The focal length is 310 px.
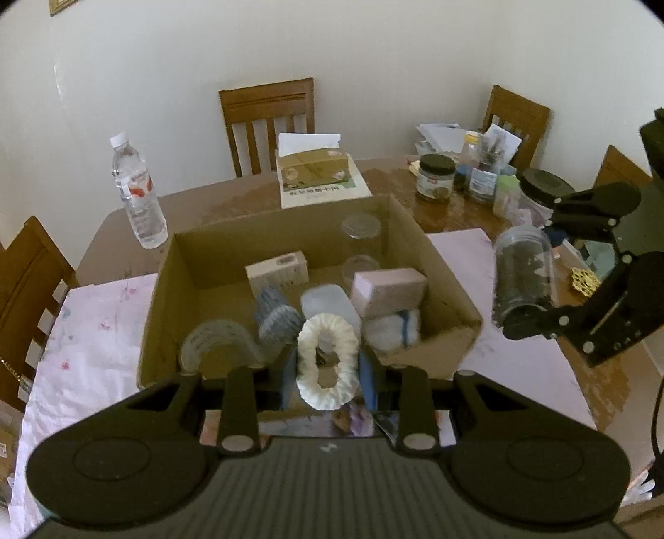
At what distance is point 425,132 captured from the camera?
1.160 m

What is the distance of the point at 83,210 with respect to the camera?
119.7 cm

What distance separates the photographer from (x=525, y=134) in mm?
1043

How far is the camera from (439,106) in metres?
1.236

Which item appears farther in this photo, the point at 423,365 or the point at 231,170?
the point at 231,170

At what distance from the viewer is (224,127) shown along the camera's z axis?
1.153 m

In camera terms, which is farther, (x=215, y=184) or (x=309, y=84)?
(x=309, y=84)

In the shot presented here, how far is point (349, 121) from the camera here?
1.245m

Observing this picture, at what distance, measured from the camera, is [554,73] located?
0.778 m

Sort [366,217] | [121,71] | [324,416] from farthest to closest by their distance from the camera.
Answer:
[121,71] → [366,217] → [324,416]

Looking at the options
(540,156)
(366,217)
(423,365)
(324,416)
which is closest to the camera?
(423,365)

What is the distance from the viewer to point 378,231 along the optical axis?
35.7 cm

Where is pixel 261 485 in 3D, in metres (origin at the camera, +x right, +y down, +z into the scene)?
(-0.012, 0.037, 0.045)

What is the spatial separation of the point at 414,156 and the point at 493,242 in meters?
0.361

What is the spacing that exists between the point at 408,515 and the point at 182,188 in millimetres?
1506

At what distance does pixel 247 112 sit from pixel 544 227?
3.958 ft

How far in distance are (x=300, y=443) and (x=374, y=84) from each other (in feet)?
4.612

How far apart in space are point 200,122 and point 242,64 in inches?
11.95

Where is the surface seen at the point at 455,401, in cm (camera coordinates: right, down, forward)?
(3.9, 3.8, 8.5)

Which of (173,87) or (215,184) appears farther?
(173,87)

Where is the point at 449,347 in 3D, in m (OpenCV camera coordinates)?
(0.102, 0.057, 0.242)

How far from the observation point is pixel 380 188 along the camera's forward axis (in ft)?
1.999

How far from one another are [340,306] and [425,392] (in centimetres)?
20.5
